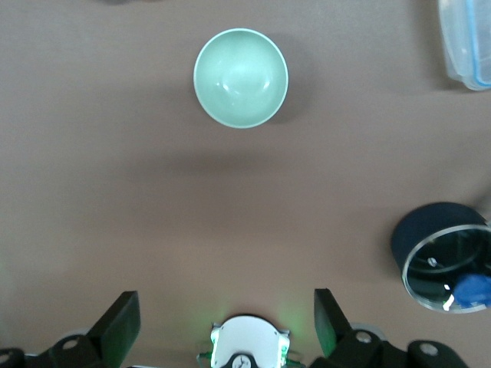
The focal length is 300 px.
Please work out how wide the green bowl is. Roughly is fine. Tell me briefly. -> In reality, the green bowl is 141 mm wide.
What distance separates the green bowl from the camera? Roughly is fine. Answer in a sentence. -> Along the camera's viewing axis, the green bowl is 460 mm out.
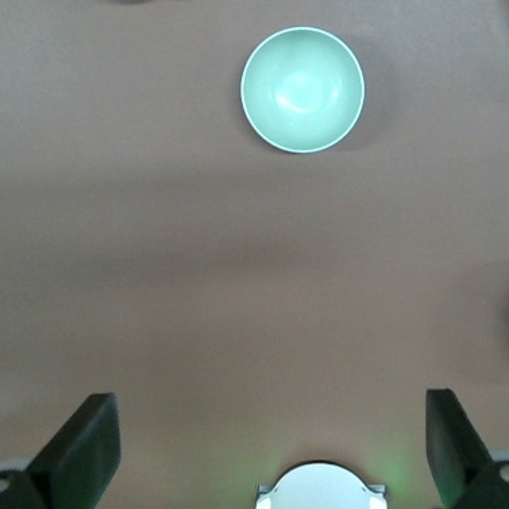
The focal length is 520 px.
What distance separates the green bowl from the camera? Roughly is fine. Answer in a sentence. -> Along the camera's viewing axis, the green bowl is 614 mm out.
